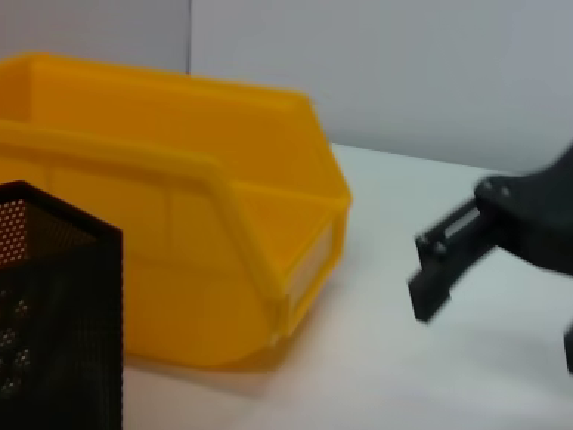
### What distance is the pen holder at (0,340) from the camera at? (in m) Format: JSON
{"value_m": 0.322}

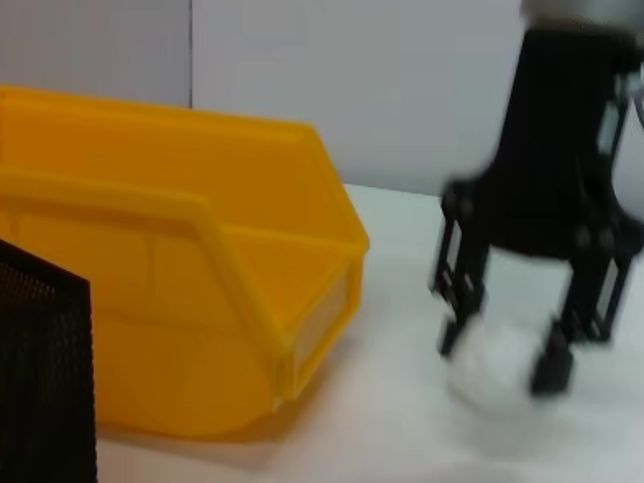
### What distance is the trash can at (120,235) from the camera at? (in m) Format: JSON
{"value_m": 0.416}

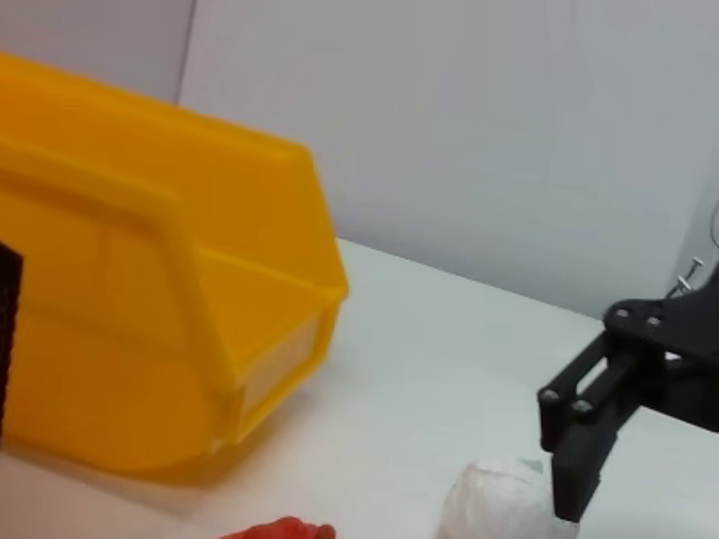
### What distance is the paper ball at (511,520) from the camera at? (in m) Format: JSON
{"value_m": 0.392}

